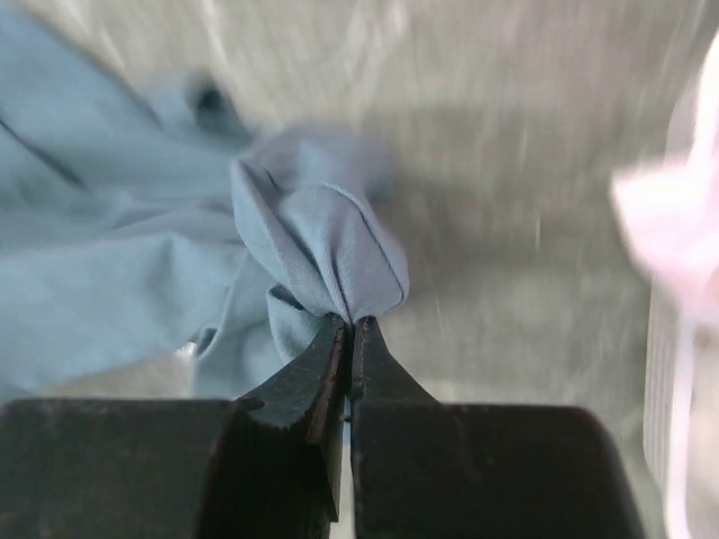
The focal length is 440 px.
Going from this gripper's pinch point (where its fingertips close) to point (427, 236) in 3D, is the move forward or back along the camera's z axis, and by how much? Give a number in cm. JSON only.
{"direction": "forward", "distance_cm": 17.4}

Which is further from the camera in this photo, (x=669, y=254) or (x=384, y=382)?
(x=669, y=254)

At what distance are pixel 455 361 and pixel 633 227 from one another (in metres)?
0.155

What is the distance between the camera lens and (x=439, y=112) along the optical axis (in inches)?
12.42

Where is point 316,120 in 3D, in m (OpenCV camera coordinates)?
(-0.039, -0.110, 0.329)

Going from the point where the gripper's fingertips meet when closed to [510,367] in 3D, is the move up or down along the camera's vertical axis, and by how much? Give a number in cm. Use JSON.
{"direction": "down", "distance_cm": 5.5}

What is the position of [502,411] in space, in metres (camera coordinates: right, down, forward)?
(0.010, 0.011, 0.033)

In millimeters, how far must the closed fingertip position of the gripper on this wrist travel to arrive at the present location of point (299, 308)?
19

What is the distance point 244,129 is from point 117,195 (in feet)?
0.394

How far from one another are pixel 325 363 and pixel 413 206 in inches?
9.40

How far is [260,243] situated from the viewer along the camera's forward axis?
0.511ft

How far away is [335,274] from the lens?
0.146 meters

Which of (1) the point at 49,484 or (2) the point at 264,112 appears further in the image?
(2) the point at 264,112

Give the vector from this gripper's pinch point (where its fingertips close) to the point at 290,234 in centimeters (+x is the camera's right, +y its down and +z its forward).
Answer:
(-2.2, -3.0, 0.3)

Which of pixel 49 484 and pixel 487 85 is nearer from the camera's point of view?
pixel 49 484

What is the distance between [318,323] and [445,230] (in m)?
0.191

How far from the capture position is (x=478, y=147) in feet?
1.028

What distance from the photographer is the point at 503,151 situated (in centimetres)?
31.1

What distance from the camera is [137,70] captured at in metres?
0.347

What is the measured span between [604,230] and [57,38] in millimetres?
447

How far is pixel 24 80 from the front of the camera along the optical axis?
358mm

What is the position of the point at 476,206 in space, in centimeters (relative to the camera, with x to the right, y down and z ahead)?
(7.7, -4.4, 31.6)

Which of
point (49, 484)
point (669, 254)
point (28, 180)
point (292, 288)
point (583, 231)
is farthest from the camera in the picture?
point (28, 180)

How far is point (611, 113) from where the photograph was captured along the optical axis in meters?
0.299

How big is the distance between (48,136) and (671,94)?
1.529 ft

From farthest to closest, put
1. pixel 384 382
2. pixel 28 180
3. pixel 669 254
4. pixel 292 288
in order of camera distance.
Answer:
pixel 28 180 > pixel 669 254 > pixel 292 288 > pixel 384 382

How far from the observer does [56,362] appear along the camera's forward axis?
1.180 feet
